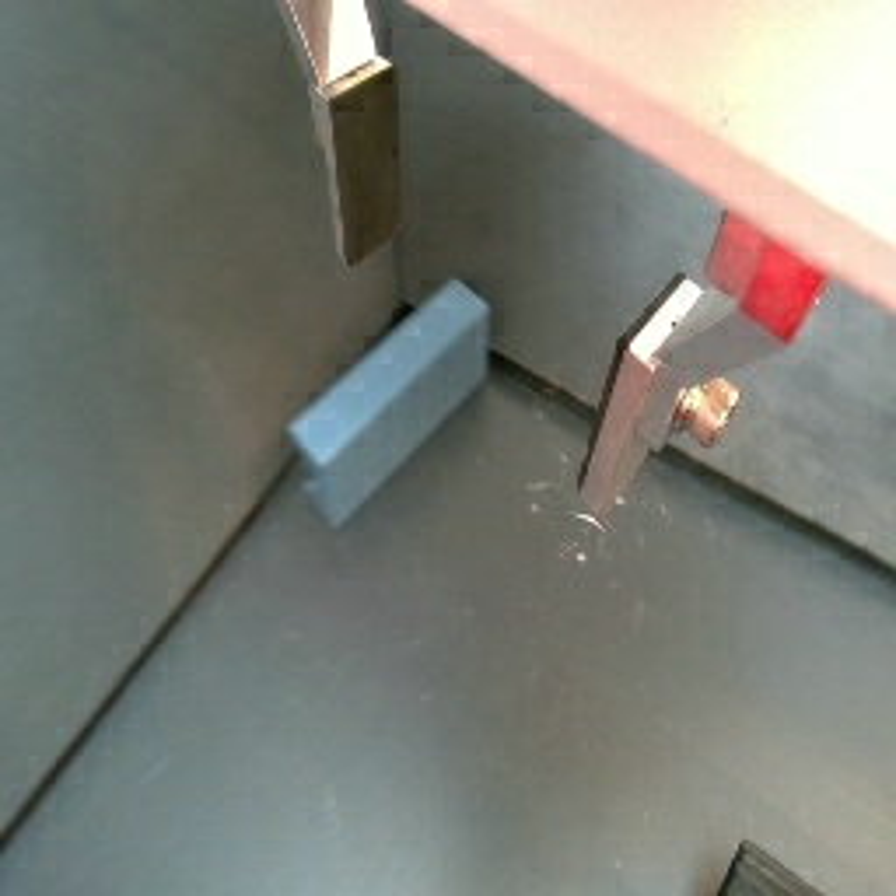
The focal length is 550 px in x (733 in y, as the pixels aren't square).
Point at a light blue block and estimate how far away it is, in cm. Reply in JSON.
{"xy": [379, 411], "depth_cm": 23.5}
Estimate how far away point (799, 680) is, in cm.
21.2
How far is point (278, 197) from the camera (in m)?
0.262
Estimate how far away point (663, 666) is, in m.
0.216
